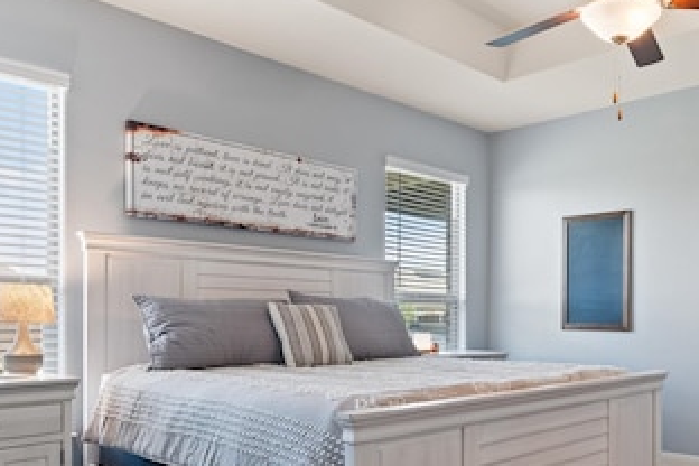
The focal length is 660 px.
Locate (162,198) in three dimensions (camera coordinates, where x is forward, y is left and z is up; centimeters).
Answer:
(379, 92, 15)

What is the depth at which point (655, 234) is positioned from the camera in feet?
13.8

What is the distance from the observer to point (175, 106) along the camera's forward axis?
3890 mm

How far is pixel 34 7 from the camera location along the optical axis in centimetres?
354

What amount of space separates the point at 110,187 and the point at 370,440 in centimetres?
232

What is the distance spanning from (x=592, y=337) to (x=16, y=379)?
3.45 m

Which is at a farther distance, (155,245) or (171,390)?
(155,245)

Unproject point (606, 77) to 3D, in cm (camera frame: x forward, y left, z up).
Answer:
(402, -159, 96)

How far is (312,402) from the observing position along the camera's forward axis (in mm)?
2043

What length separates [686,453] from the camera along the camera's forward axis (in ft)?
12.6

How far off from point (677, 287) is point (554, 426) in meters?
2.20

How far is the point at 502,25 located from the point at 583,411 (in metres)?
2.62

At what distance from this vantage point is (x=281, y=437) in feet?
6.73

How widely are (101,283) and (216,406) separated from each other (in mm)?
1339

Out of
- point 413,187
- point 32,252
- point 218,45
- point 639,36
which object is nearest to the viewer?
point 639,36

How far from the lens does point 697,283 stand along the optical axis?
12.9 feet

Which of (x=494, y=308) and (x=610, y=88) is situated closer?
(x=610, y=88)

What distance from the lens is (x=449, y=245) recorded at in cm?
520

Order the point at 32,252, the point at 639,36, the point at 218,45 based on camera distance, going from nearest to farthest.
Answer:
the point at 639,36, the point at 32,252, the point at 218,45

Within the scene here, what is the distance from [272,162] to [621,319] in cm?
251

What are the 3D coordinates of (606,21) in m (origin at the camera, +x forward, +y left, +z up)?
(2.26, -0.89, 0.72)

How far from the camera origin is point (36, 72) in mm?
3498

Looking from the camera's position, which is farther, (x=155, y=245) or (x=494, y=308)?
(x=494, y=308)
